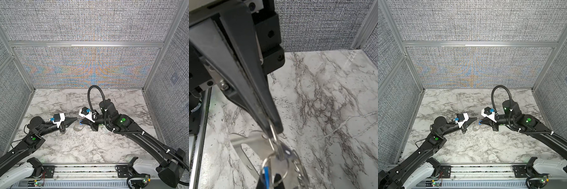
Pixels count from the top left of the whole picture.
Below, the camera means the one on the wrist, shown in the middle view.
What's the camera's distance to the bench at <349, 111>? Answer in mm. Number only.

502

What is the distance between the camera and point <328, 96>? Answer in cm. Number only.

53.5

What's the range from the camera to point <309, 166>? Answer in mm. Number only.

372

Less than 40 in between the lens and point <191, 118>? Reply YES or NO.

YES

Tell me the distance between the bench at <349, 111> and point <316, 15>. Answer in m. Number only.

0.423

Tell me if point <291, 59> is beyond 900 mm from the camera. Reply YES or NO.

NO

